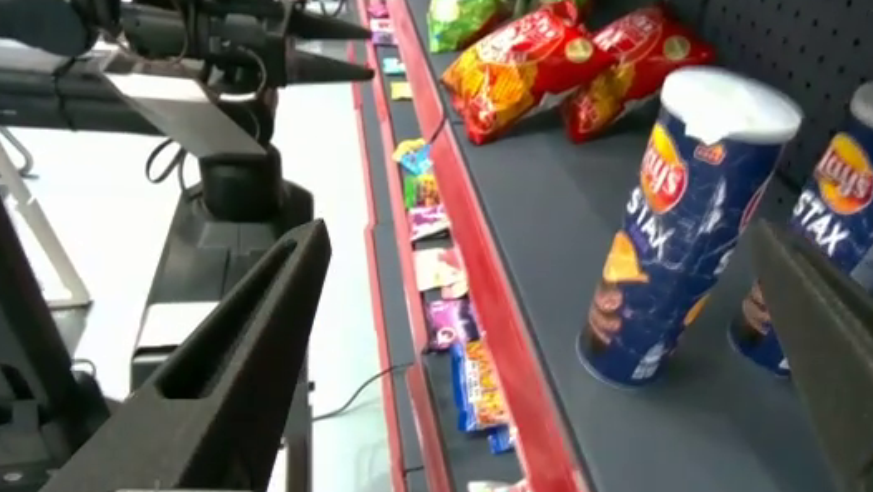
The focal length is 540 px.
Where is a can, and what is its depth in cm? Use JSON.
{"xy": [726, 125], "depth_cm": 25.2}
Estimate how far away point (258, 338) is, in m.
0.090
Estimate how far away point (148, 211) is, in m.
1.858
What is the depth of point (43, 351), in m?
0.267
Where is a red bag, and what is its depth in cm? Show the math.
Position in the image: (653, 47)
Edges: (562, 104), (686, 27)
Span in the image = sqrt((686 - 562)^2 + (104 - 27)^2) = 146 px
Actual span ≈ 18.1 cm
Depth = focal length * actual span / span in the image = 540 * 18.1 / 146 = 66.9 cm
